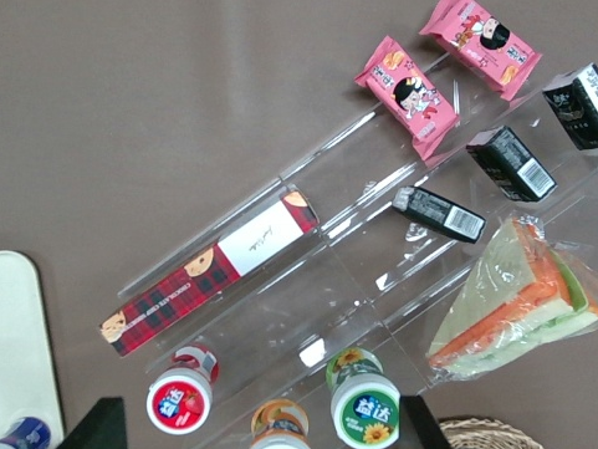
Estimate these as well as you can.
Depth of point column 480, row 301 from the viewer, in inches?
15 in, roughly.
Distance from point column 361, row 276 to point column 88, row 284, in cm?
Straight line: 33 cm.
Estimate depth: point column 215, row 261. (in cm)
46 cm or so.
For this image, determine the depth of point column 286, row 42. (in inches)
22 in from the camera.
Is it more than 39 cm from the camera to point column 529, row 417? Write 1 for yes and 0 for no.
1
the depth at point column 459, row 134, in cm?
About 57 cm.
